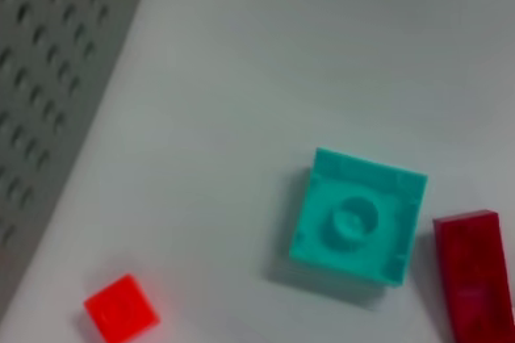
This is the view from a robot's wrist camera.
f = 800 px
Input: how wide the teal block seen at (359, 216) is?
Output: 3.1 centimeters
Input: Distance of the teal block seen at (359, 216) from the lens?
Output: 22.3 centimeters
